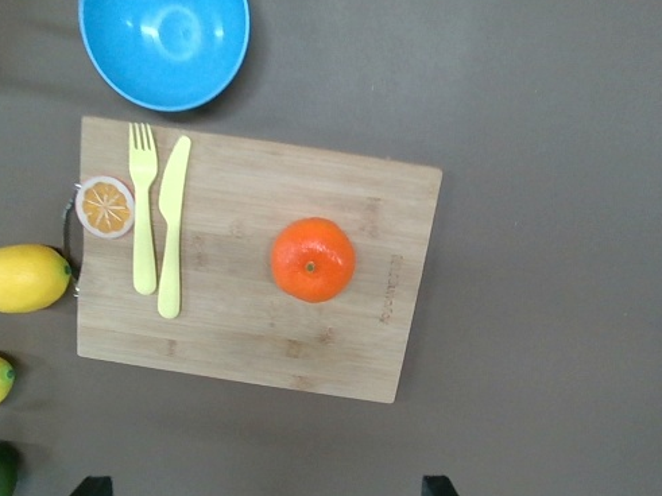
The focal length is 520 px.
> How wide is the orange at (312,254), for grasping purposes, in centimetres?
7 cm
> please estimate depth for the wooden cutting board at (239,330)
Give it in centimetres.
52 cm
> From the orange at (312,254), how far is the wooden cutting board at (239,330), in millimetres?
130 mm
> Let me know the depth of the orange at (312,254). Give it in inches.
17 in
